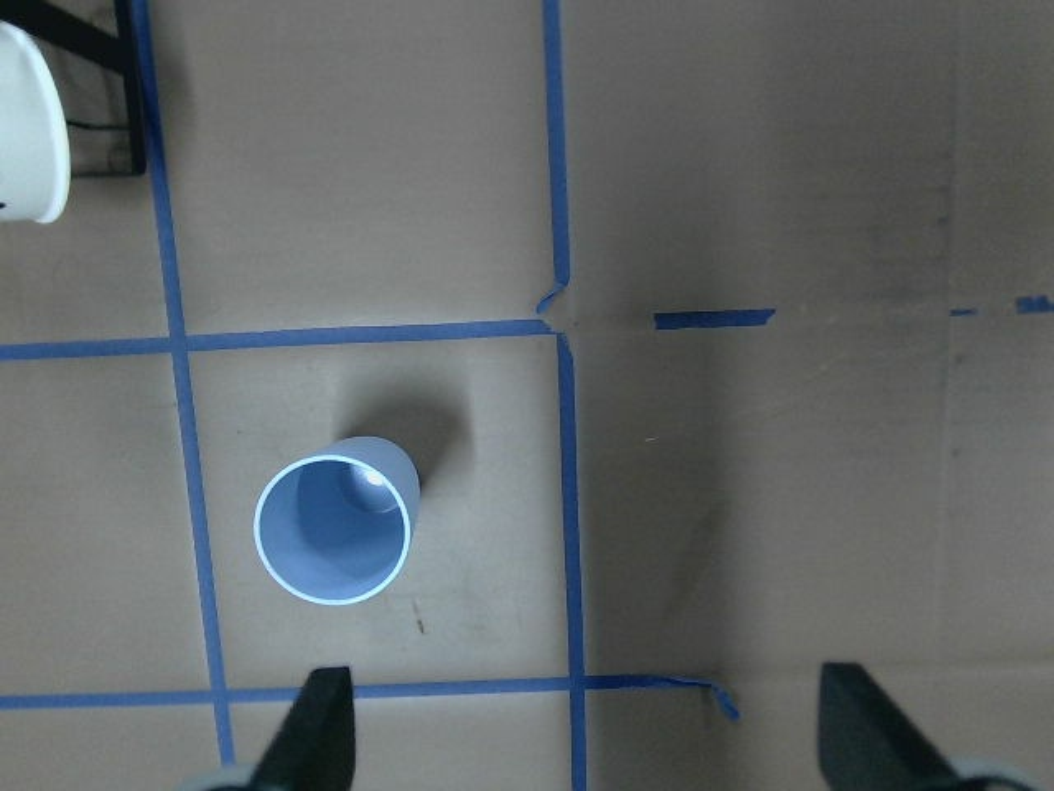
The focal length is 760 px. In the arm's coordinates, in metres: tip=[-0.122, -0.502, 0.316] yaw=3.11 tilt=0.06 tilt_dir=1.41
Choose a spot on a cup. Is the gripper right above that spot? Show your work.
Cup: pixel (335, 519)
Where the gripper would land: (555, 404)
Offset right in the picture: about -0.137 m
Offset up in the picture: about -0.067 m
Picture right, in the arm's axes = (cos(yaw), sin(yaw)) = (cos(3.11), sin(3.11)) = (-1.000, 0.032)
Picture up, in the arm's axes = (-sin(yaw), cos(yaw)) = (-0.032, -1.000)
Move = offset right * picture right + offset up * picture up = -0.137 * (-1.000, 0.032) + (-0.067) * (-0.032, -1.000) = (0.139, 0.063) m
Target = tip + move = (-0.122, -0.502) + (0.139, 0.063) = (0.017, -0.439) m
Length of the move = sqrt(0.139^2 + 0.063^2) = 0.153 m
Lined up (within 0.02 m)? 0.153 >= 0.02, so no
